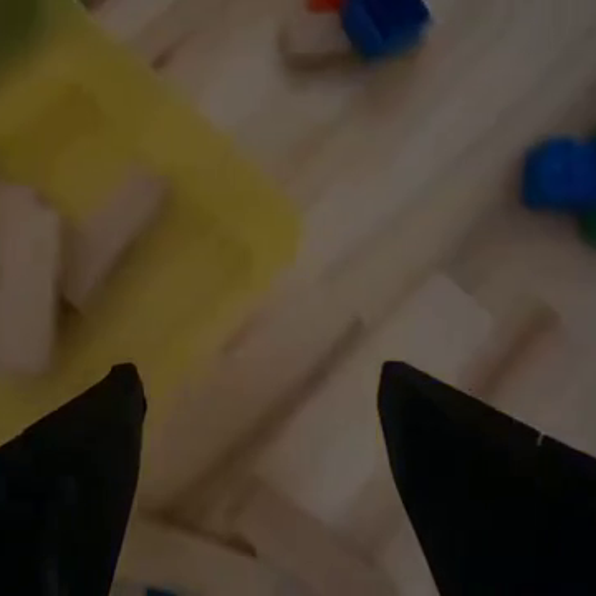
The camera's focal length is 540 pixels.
In the wrist camera view, aligning the jaws with the small blue block near [568, 166] takes a move of 167 millimeters right and 28 millimeters up.
Along where the gripper points, the separation between its tips and the plain tan wooden block near [20, 275] is 139 millimeters.
The side offset from the fingertips to the plain tan wooden block near [20, 275] works out to 103 millimeters left.
